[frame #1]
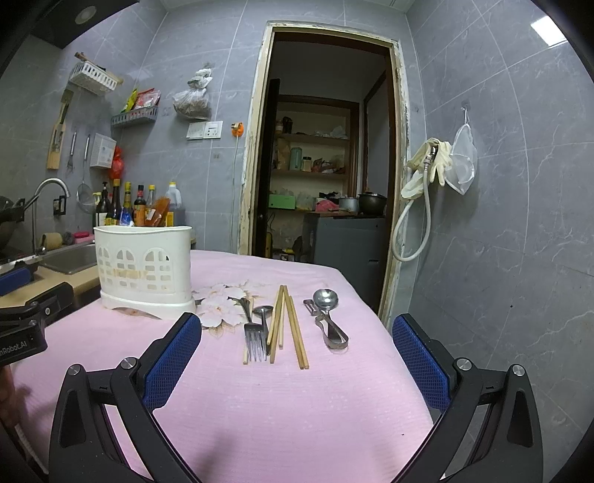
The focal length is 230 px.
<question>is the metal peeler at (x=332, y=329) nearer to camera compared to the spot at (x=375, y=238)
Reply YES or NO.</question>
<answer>YES</answer>
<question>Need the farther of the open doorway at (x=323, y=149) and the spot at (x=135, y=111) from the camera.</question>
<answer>open doorway at (x=323, y=149)</answer>
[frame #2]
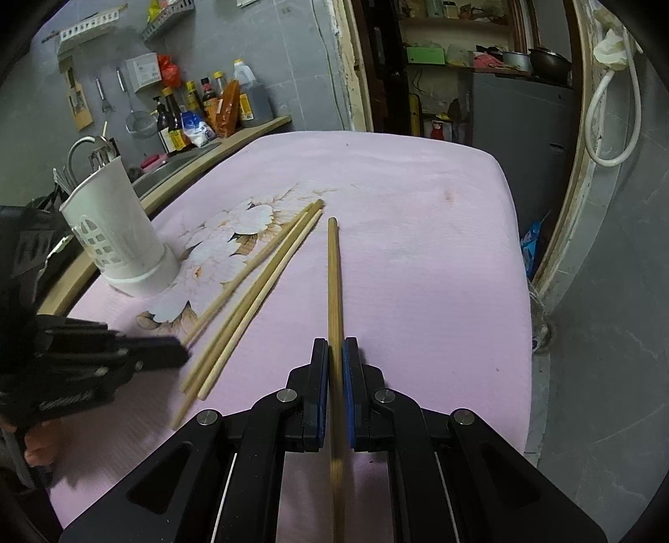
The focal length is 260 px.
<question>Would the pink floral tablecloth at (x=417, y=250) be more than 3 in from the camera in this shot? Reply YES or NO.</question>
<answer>YES</answer>
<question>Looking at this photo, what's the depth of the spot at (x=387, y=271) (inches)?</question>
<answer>6.7</answer>
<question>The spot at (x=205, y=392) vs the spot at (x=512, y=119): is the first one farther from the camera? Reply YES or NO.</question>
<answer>NO</answer>
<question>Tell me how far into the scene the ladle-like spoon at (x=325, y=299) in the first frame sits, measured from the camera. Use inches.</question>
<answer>14.7</answer>
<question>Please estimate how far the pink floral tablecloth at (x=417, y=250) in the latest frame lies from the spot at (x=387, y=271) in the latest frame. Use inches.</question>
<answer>1.2</answer>
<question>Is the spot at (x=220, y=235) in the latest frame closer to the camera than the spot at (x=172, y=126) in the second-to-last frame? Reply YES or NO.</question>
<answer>YES</answer>
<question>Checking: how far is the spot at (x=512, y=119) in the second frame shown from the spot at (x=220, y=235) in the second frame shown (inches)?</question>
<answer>42.8</answer>
